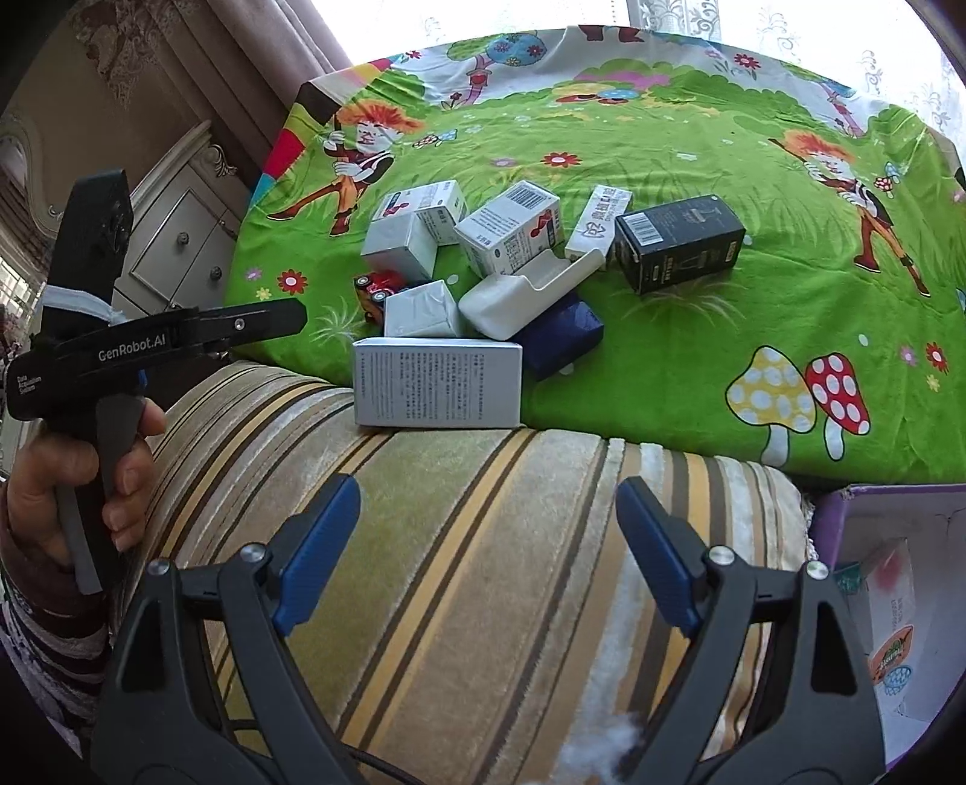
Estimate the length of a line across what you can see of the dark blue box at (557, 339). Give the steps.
Actual size: about 3.3 cm
Edges: (539, 316), (574, 361)
Size in the image = sqrt((574 - 539)^2 + (361 - 316)^2) = 57 px
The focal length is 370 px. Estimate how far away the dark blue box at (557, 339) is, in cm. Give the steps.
Depth = focal length * actual size / size in the image = 370 * 3.3 / 57 = 21.4 cm
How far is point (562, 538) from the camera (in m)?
0.121
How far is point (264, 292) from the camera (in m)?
0.312
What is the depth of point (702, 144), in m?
0.284
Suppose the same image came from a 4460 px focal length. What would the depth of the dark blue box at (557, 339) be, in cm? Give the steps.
Depth = focal length * actual size / size in the image = 4460 * 3.3 / 57 = 258.2 cm
